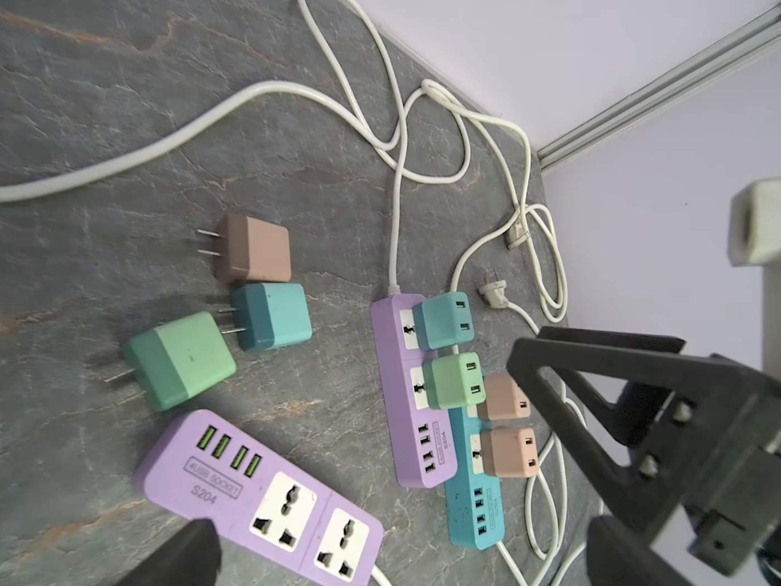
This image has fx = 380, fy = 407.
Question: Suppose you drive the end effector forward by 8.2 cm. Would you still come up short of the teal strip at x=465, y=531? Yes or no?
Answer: yes

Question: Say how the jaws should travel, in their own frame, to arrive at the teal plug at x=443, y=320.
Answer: 4.5 cm to the right, 4.9 cm down, 22.3 cm forward

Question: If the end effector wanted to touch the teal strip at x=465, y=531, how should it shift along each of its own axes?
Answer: 6.9 cm to the right, 22.6 cm down, 17.0 cm forward

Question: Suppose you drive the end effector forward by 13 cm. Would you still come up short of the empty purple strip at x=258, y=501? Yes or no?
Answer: no

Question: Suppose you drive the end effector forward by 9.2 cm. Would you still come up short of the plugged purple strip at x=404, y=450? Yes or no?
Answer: yes

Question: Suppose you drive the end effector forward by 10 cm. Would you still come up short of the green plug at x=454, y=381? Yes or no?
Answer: yes

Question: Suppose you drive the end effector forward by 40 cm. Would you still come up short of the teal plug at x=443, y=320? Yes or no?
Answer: no

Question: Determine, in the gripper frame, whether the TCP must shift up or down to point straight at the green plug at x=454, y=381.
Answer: down

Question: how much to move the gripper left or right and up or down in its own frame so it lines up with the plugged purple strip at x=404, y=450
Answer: 1.2 cm to the right, 14.6 cm down

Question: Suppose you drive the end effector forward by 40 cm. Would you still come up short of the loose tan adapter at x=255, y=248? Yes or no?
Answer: no

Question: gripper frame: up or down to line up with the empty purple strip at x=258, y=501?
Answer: down

